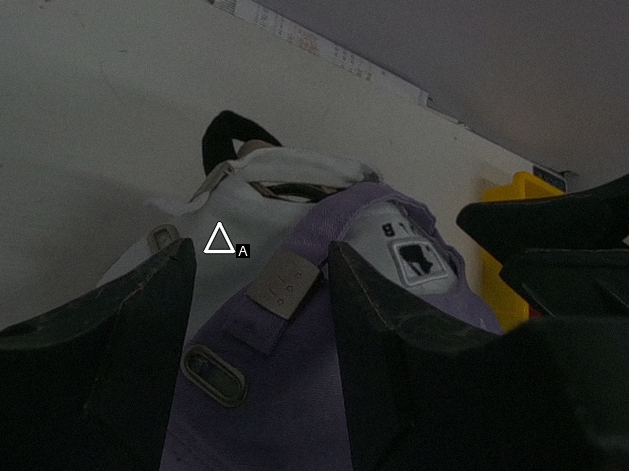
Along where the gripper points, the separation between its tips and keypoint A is 1.6 cm.
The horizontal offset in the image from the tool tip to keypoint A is 1.7 cm left.
